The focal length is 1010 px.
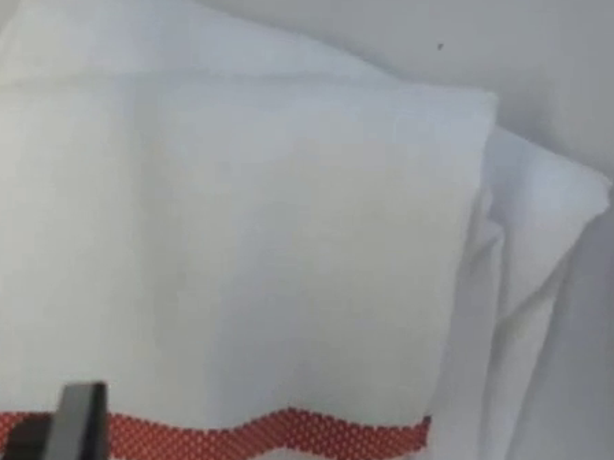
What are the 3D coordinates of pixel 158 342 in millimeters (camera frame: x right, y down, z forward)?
(-31, 24, 206)

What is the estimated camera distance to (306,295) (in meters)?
0.208

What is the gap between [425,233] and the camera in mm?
205

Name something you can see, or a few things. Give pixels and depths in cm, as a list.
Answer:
- folded towel (161, 238): 20.5 cm

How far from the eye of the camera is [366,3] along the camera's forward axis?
0.848ft

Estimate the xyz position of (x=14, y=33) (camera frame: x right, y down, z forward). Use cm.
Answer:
(-7.1, -4.8, 24.1)

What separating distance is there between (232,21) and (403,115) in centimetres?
6.3

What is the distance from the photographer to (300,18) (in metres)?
0.256

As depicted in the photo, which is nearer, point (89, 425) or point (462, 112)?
point (89, 425)

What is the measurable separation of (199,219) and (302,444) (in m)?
0.054

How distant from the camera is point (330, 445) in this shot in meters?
0.217

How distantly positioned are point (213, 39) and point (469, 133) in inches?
2.92

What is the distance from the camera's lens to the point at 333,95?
8.19 inches

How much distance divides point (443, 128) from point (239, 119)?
0.040 m

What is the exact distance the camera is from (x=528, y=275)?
0.251 metres

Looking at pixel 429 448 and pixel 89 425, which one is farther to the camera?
pixel 429 448

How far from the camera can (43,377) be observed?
0.205 m

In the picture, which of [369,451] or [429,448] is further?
[429,448]
